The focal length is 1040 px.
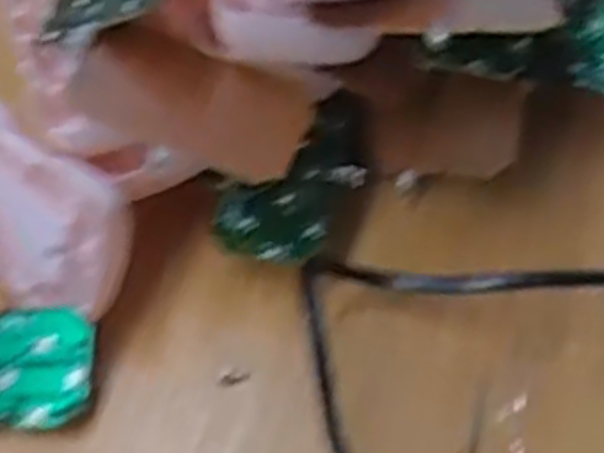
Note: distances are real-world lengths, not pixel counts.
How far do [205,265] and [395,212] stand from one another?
70 mm

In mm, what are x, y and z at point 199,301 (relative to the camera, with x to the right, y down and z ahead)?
(-33, 24, 335)

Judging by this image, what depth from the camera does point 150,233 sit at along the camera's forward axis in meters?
0.34

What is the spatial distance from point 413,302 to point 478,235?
54 mm

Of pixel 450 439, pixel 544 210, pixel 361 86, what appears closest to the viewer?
pixel 450 439

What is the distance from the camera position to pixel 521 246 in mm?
379

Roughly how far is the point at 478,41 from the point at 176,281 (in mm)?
121

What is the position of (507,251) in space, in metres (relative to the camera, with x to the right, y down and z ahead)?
(0.074, 0.009, 0.377)

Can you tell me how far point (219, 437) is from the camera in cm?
31.3

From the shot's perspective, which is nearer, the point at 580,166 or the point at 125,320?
the point at 125,320

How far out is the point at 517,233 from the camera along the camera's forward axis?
1.232ft

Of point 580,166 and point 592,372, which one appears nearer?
point 592,372

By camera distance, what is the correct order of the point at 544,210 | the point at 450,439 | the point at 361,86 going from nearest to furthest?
the point at 450,439, the point at 361,86, the point at 544,210

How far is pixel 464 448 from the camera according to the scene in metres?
0.31

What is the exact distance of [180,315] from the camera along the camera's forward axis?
0.33m

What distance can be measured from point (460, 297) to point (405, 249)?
0.05m

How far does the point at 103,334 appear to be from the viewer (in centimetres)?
33.3

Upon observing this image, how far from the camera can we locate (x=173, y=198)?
1.127 ft

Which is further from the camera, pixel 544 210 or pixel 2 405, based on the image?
pixel 544 210

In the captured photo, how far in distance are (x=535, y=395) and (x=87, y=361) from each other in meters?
0.14

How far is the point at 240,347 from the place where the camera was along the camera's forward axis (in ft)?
1.07

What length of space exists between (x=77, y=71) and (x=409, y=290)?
0.414 ft

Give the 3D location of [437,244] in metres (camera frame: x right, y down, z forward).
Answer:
(0.048, 0.006, 0.372)
